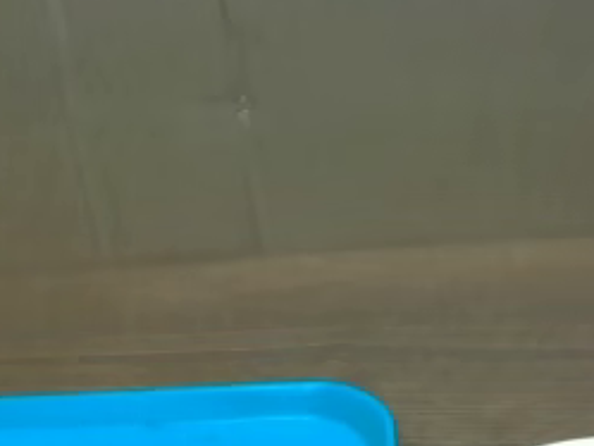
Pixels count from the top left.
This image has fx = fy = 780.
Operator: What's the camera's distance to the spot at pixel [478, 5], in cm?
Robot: roughly 56.2 centimeters
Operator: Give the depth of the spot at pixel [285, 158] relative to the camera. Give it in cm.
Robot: roughly 62.4 centimeters
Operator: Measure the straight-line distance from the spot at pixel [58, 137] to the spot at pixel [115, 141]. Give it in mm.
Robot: roughly 51 millimeters
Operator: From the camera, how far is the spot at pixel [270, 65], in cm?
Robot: roughly 60.1 centimeters
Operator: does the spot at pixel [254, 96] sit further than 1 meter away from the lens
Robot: no
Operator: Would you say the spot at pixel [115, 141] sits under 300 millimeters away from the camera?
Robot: no
